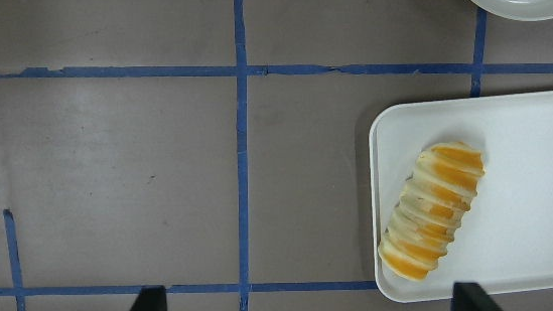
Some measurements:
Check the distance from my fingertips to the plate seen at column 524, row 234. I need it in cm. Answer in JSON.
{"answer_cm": 44.6}
